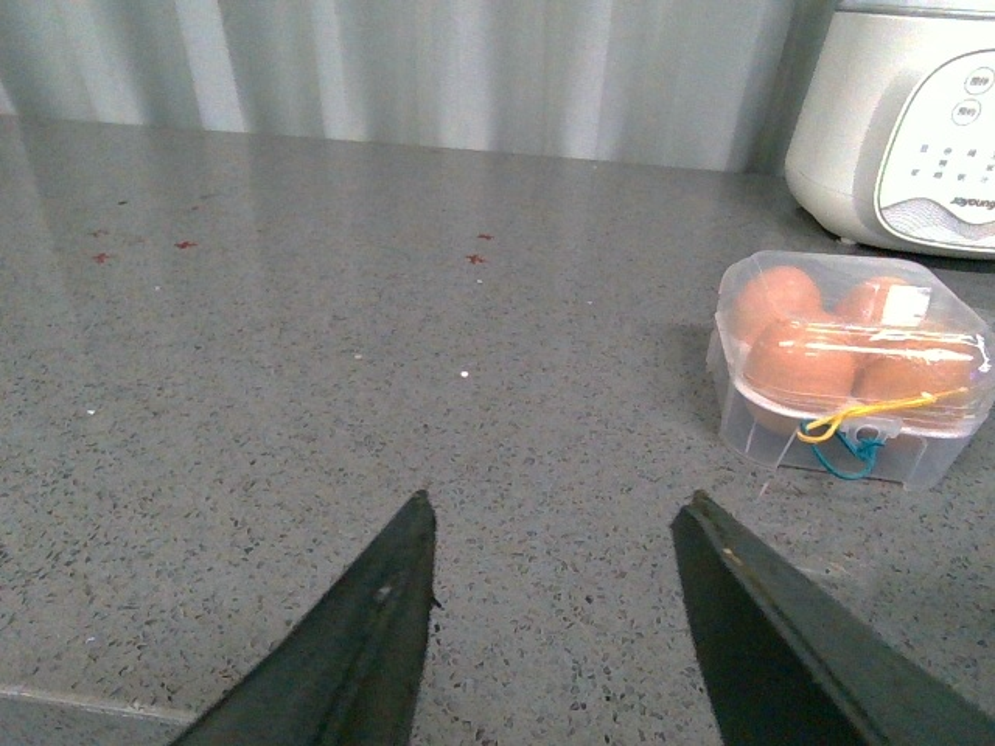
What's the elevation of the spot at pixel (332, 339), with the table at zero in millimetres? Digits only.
0
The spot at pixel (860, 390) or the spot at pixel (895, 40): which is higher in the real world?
spot at pixel (895, 40)
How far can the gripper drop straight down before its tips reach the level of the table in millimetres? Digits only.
99
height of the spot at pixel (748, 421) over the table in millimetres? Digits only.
18
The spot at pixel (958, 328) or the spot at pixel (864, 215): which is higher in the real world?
spot at pixel (958, 328)
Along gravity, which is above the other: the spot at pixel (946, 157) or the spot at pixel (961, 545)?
spot at pixel (946, 157)
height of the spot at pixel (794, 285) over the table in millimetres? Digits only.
60
